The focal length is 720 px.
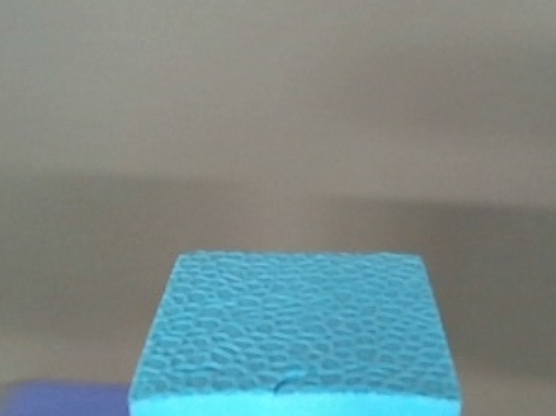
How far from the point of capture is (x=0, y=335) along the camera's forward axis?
1.110 feet

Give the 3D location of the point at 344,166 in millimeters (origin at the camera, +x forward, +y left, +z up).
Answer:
(291, -28, 17)

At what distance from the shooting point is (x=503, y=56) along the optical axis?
26.9 cm

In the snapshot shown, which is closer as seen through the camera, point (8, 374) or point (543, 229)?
point (543, 229)

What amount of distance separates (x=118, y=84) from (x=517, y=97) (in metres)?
0.157

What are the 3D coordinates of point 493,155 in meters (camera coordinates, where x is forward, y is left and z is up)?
(0.282, -0.087, 0.021)

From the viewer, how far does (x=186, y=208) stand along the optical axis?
0.306 meters

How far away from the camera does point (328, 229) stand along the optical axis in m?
0.302

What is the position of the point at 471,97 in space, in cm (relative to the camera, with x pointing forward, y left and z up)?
(27.6, -7.6, 4.3)

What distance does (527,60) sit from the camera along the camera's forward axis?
0.880 ft

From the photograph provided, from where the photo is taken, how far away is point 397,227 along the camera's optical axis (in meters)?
0.297

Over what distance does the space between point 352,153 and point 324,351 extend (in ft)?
0.529

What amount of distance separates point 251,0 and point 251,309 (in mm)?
156

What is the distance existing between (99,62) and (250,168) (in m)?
0.071

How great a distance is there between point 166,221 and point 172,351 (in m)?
0.172

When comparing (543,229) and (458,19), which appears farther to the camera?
(543,229)

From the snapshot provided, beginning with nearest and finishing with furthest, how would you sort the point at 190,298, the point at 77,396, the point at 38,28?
the point at 190,298 → the point at 38,28 → the point at 77,396

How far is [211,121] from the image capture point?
0.292m

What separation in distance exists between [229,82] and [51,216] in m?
0.098

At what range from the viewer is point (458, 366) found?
31.5 cm

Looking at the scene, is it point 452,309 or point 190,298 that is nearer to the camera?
point 190,298

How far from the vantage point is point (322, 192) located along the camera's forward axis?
11.66 inches

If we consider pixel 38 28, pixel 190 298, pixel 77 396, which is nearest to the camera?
pixel 190 298
